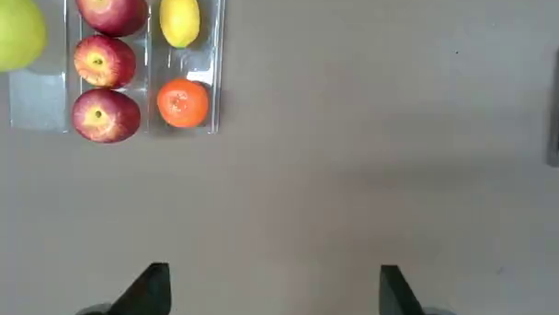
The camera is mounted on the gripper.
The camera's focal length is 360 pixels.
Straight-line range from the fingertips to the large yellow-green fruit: 42.3 centimeters.
